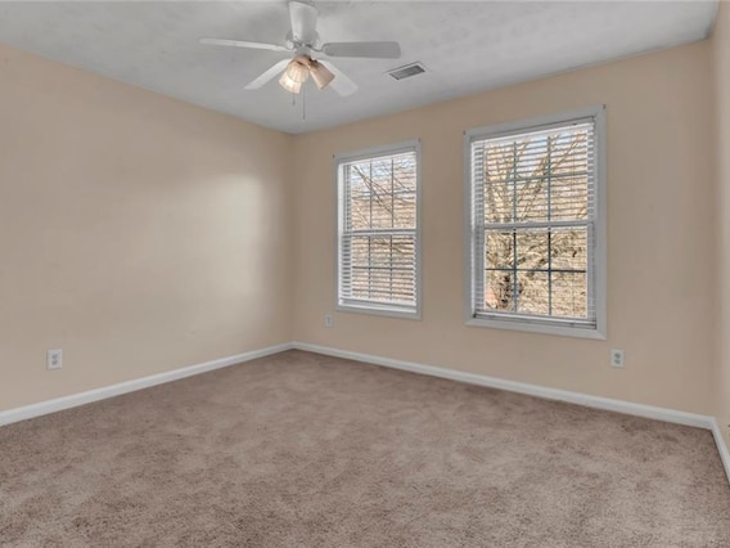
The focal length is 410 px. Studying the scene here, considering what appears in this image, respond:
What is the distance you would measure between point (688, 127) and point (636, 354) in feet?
5.12

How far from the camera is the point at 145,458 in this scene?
2293mm

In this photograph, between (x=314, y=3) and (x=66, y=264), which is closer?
(x=314, y=3)

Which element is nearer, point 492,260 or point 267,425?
point 267,425

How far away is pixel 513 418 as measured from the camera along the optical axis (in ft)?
9.32

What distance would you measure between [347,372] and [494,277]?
164 cm

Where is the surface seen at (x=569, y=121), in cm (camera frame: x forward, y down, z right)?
(313, -117, 157)

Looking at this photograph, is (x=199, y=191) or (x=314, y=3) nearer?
(x=314, y=3)

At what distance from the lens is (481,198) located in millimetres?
3618

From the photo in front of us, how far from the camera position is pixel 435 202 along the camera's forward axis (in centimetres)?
384

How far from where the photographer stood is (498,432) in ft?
8.56

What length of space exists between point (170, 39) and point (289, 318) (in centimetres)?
309

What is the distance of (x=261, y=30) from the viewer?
2530mm

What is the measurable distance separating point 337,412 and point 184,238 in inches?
85.8

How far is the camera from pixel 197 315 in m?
3.98

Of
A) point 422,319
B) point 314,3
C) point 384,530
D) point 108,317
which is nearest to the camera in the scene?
point 384,530

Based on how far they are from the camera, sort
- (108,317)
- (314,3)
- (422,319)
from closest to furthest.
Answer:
(314,3) < (108,317) < (422,319)

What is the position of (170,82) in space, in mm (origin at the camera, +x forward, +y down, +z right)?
(3378, -1558, -1589)

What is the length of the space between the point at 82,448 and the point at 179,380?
1.33 metres

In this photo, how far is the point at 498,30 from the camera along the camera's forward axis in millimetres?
2550

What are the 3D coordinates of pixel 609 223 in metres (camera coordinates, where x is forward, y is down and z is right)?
(2.97, -0.37, 1.78)

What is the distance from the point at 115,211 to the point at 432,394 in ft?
9.76

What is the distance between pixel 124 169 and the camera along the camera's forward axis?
11.2 feet
